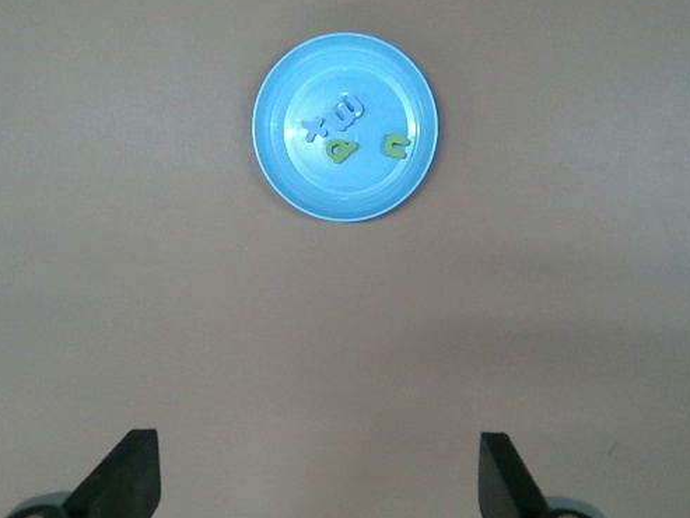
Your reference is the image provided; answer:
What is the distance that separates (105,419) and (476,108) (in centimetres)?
57.4

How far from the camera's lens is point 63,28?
60.5 centimetres

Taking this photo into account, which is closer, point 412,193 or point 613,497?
point 412,193

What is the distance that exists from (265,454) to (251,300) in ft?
0.633

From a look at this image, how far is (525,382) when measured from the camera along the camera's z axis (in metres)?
0.638

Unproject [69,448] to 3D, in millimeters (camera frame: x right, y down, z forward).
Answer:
(-342, 236, 674)

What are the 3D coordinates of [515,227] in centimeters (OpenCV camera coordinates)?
(19.4, -3.6, 61.4)

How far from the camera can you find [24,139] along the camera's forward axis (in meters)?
0.623

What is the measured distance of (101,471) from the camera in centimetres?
12.6

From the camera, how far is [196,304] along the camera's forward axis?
2.105ft

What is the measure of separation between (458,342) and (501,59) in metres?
0.322

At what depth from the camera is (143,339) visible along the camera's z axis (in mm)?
650

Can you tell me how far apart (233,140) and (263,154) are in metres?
0.047

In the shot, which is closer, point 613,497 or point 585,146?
point 585,146

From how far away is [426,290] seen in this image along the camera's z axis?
62.8 centimetres

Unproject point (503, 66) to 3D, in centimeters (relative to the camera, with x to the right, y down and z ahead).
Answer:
(17.4, -21.1, 59.0)

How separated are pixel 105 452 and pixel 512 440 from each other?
1.641 ft

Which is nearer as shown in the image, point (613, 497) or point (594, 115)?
point (594, 115)

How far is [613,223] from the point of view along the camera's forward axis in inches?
23.98

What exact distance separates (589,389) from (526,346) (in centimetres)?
9.4

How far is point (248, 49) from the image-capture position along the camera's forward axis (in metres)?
0.599
